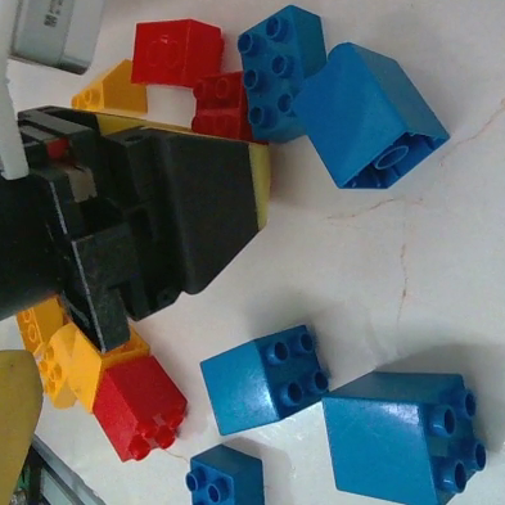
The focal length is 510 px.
Seen from the camera, which direction should I sweep my arm to get from the blue cube at [404, 443] over to the red block at [140, 405]: right or left?
Answer:
left
If the blue cube at [404, 443] were pushed sideways toward the image's middle, would it go left or right?
Answer:
left
To back away from the small blue brick at [372, 129], should the gripper move toward the left or right side of the image?
Answer:
left
Someone ordered these by distance from the lens, farthest first: the red block at [140, 405], then the blue cube at [404, 443]. Is that wrong or correct?
Answer:
correct
If the red block at [140, 405] were pushed sideways until it fit snugly against the small blue brick at [372, 129], which way would it travel in the photo, right or left?
Answer:
right
Under the rule 'ignore the red block at [140, 405] unless it is the nearer of it and the blue cube at [404, 443] to the lens', is the red block at [140, 405] ignored?
Answer:
yes
